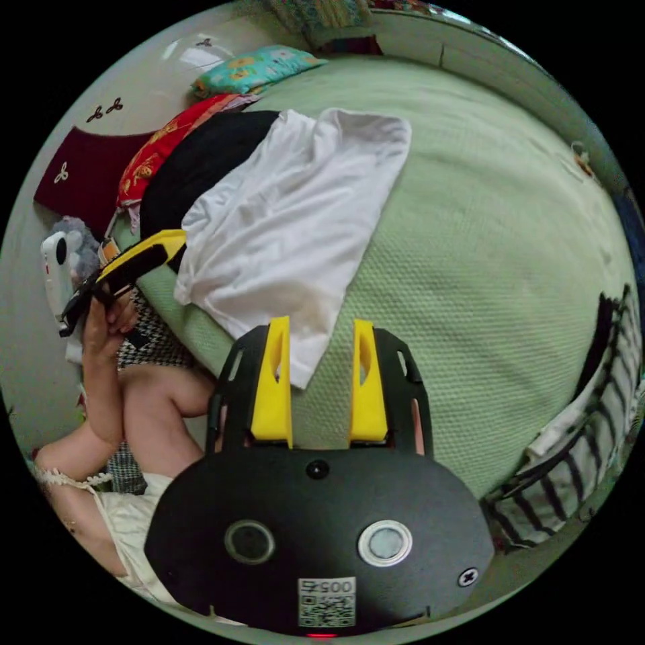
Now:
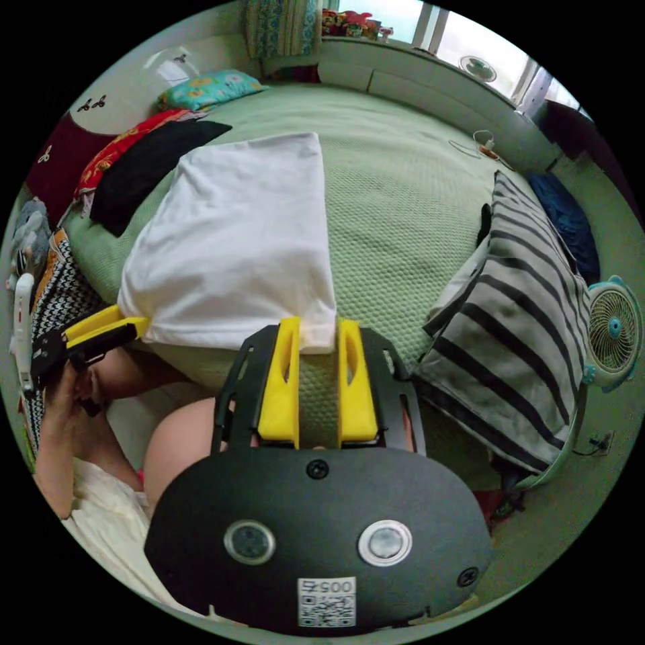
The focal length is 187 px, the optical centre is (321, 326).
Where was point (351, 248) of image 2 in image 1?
[495, 387]
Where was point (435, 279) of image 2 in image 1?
[544, 415]
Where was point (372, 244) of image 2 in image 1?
[513, 380]
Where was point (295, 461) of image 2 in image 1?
on the gripper
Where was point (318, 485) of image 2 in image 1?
on the gripper
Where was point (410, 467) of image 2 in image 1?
on the gripper
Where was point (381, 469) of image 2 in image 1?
on the gripper
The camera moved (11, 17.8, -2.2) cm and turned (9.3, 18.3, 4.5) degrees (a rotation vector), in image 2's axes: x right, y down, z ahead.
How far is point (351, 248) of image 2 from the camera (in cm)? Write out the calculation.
Same point in image 1: (495, 387)
Lens distortion: too large to triangulate
Depth by eye: about 21.4 cm
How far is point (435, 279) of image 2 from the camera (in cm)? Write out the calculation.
Same point in image 1: (544, 415)
Lens distortion: too large to triangulate
Depth by eye: about 20.5 cm
